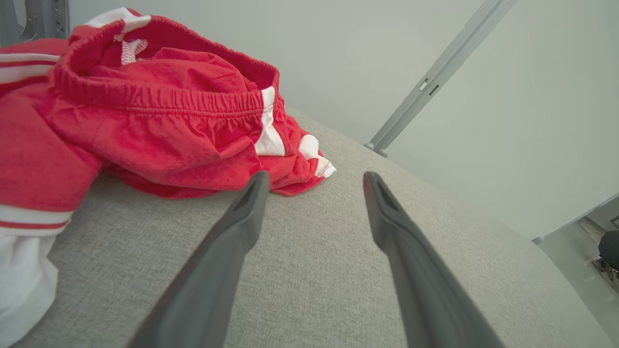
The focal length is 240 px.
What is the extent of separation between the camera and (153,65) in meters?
0.15

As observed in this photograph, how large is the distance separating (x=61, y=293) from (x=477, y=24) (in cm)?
74.6

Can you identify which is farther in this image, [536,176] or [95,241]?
[536,176]

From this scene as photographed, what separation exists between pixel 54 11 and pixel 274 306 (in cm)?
88.1

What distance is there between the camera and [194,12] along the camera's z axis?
55.9cm

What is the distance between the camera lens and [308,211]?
24.1 centimetres

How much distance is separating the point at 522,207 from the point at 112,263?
1108 mm

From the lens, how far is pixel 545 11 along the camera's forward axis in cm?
47.3

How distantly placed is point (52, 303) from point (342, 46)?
63.9 centimetres

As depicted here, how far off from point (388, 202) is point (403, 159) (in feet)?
2.39

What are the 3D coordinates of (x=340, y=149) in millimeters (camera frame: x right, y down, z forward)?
(47, -38, 360)

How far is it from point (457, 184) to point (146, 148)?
88.8 centimetres

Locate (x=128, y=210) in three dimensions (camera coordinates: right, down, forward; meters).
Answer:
(-0.125, 0.025, 0.163)

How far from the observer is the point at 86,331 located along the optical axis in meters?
0.12

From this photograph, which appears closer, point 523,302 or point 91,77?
point 91,77

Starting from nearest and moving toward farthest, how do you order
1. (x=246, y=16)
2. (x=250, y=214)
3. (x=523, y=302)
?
(x=250, y=214), (x=523, y=302), (x=246, y=16)

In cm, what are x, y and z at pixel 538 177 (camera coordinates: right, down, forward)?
(73.5, 1.2, 73.8)

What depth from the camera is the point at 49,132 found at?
113 mm

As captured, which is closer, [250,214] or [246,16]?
[250,214]

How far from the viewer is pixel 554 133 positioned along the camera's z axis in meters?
0.64

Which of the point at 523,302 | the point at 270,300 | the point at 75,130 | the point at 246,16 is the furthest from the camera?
the point at 246,16

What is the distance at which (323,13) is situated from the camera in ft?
1.76

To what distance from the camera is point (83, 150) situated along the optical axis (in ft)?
0.41
